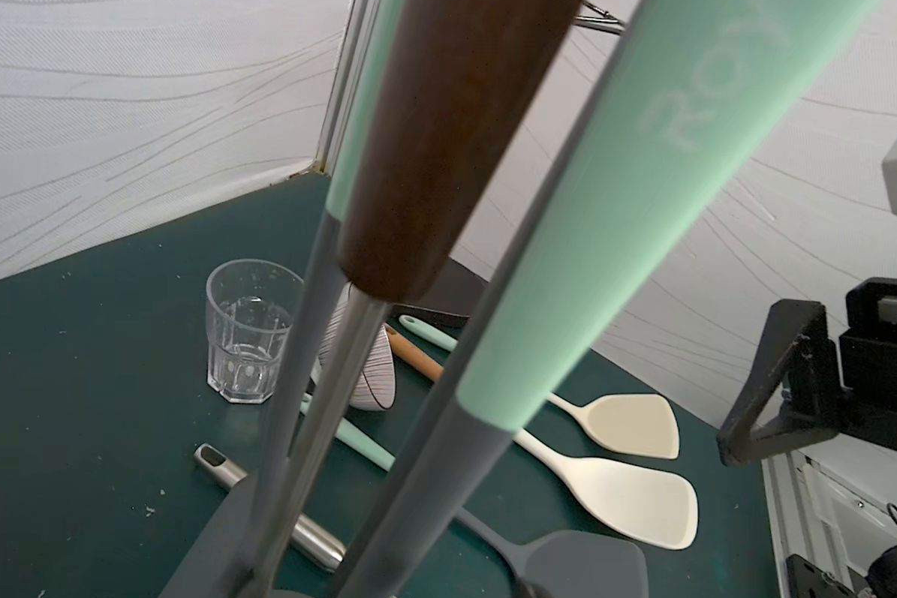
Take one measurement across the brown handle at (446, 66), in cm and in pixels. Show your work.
Actual size ≈ 1.8 cm
Endpoints: (393, 40), (526, 106)
Size in pixels = sqrt((526 - 393)^2 + (106 - 40)^2) = 148 px
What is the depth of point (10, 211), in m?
0.416
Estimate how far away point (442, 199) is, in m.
0.068
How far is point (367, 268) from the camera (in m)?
0.076
